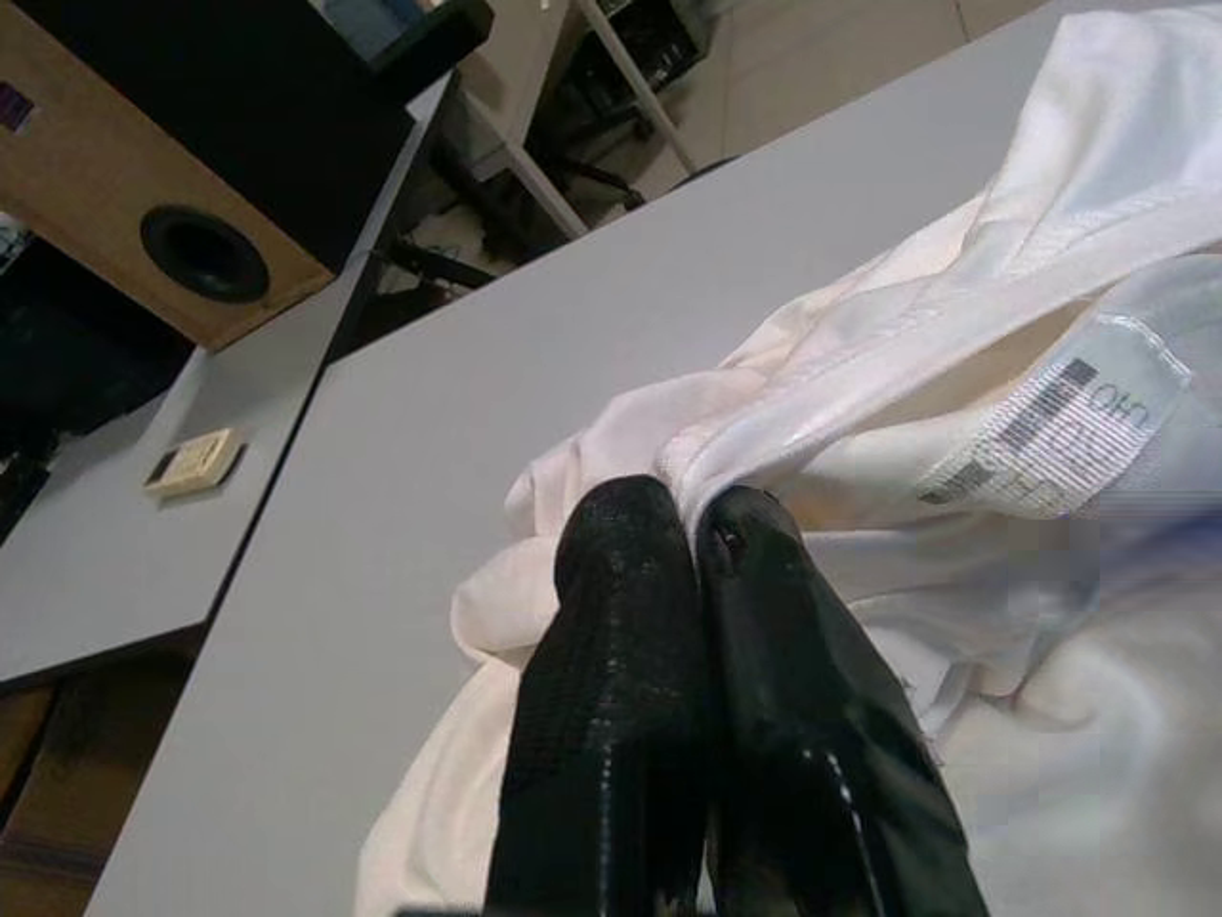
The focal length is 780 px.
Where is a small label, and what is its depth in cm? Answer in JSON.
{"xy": [1083, 415], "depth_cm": 9.1}
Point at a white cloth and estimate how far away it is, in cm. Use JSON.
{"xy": [978, 419], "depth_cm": 9.0}
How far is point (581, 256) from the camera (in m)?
0.473
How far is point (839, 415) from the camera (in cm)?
9.3
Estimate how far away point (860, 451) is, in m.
0.093
